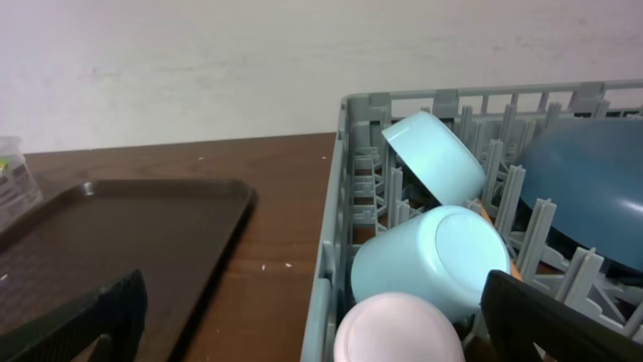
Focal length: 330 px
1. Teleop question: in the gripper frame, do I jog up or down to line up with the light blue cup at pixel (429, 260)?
down
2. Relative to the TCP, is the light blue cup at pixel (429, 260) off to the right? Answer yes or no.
yes
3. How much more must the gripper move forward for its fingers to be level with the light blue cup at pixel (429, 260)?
roughly 6.4 cm
